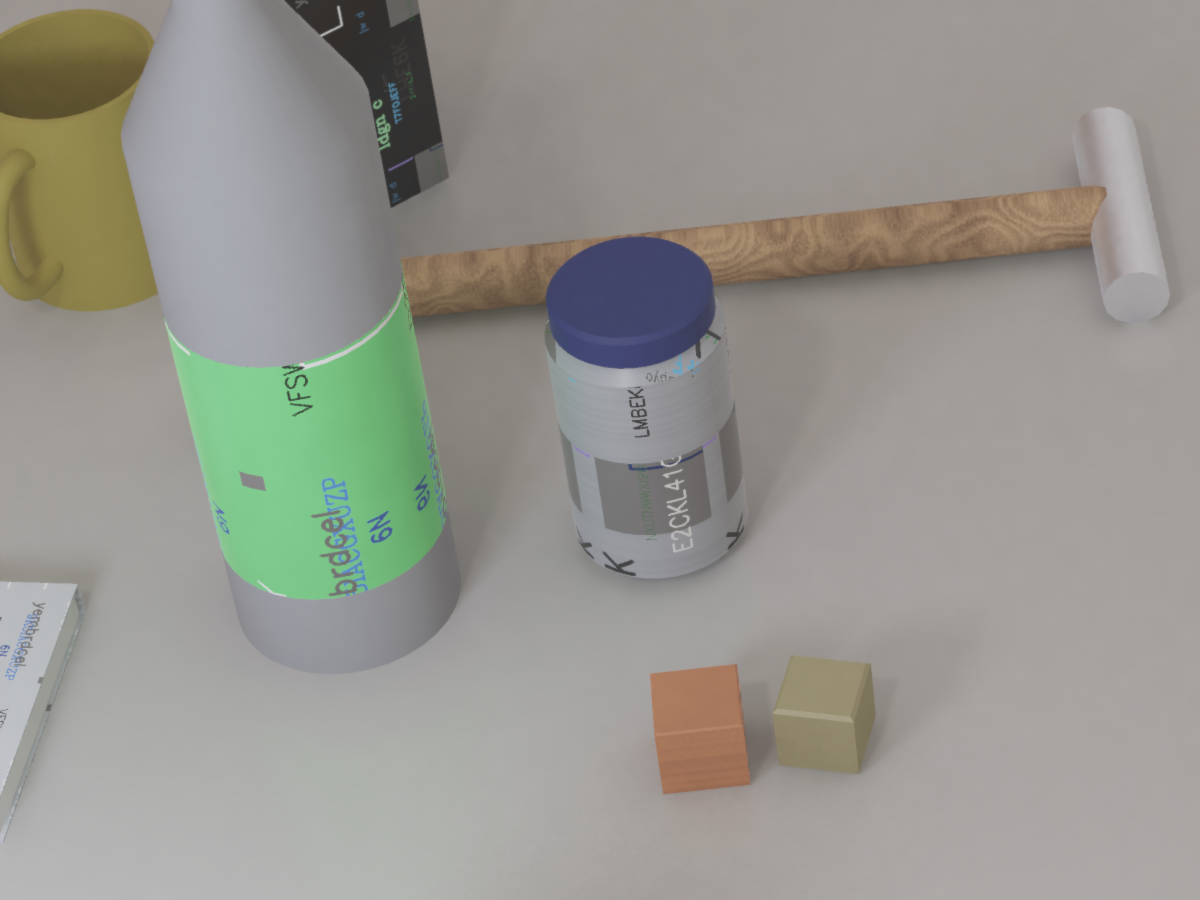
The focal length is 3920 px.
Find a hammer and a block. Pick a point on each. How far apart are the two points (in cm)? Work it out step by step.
Hammer: pixel (873, 238), depth ≈ 161.6 cm
Block: pixel (824, 714), depth ≈ 140.6 cm
Offset in the image plane ≈ 18.5 cm
Depth offset = 161.6 - 140.6 = 21.0 cm
Straight-line distance = √(offset in the image plane² + depth offset²) = √(18.5² + 21.0²) = 28.0 cm
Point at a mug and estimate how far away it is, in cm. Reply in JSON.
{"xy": [71, 161], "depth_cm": 161.9}
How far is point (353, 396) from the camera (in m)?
1.408
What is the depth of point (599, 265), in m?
1.460
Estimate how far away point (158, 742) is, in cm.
147.6
